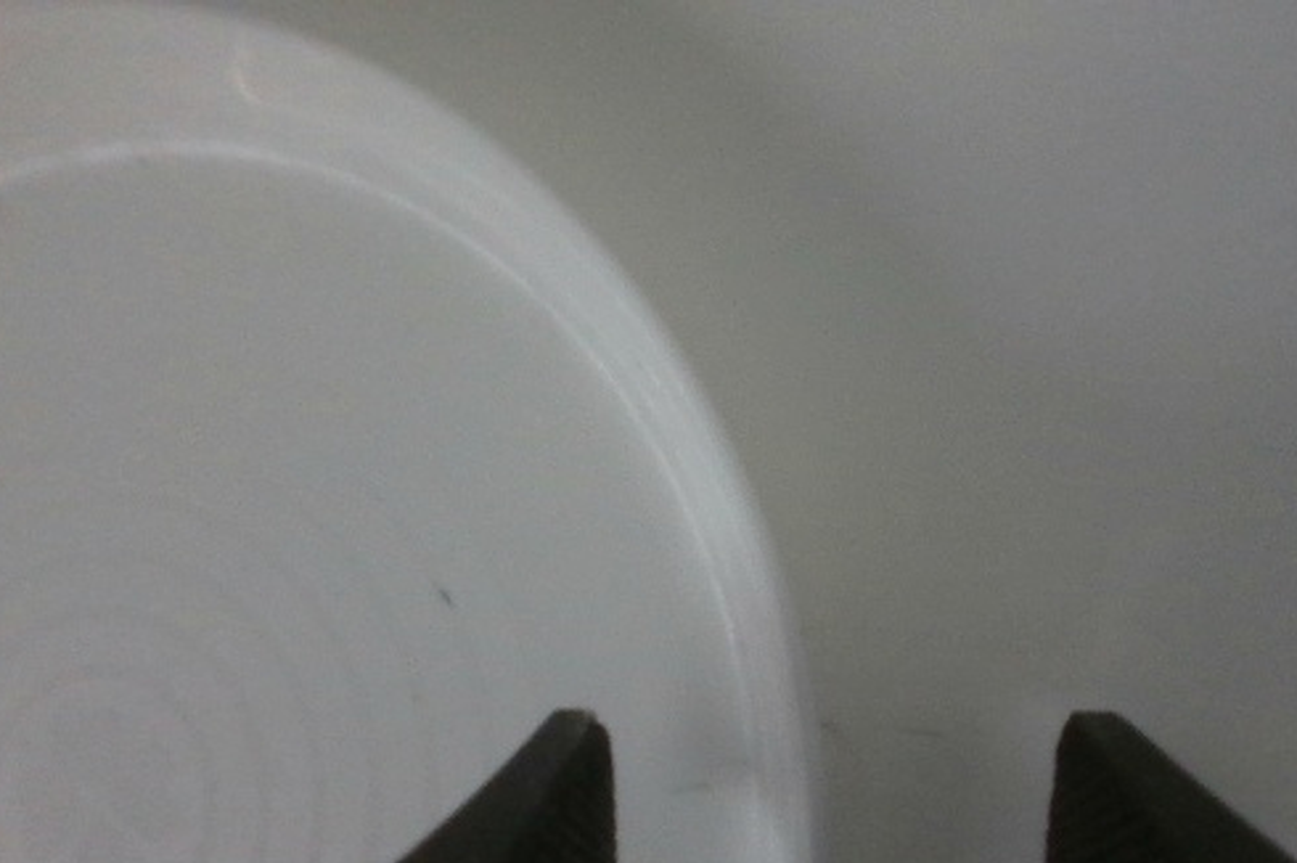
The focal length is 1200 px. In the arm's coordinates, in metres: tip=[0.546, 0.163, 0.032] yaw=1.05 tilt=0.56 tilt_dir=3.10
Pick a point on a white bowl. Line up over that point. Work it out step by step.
White bowl: pixel (292, 530)
Where the gripper would land: (867, 779)
Offset right in the image ~ -0.074 m
Offset up in the image ~ 0.029 m
Image right, in the arm's axes = (cos(yaw), sin(yaw)) = (cos(1.05), sin(1.05)) = (0.498, 0.867)
Image up, in the arm's axes = (-sin(yaw), cos(yaw)) = (-0.867, 0.498)
Move = offset right * image right + offset up * image up = -0.074 * (0.498, 0.867) + 0.029 * (-0.867, 0.498) = (-0.062, -0.050) m
Goal = tip + move = (0.546, 0.163) + (-0.062, -0.050) = (0.484, 0.113) m
Distance to move = sqrt((-0.062)**2 + (-0.050)**2) = 0.080 m
Lined up before moving (within 0.02 m)? 0.080 >= 0.02, so no
